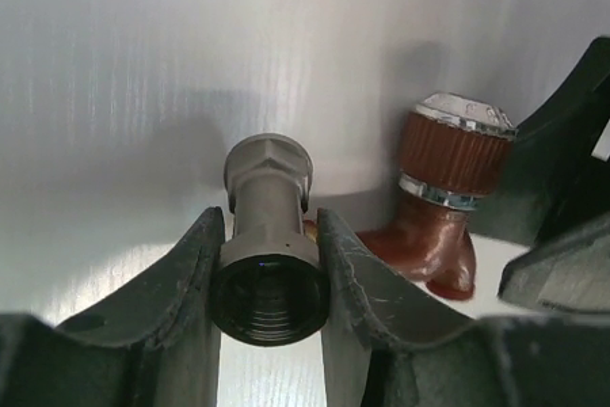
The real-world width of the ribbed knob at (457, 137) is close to 38 millimetres.
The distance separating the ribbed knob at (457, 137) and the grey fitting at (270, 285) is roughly 99 millimetres.
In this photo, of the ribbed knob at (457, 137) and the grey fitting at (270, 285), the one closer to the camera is the grey fitting.
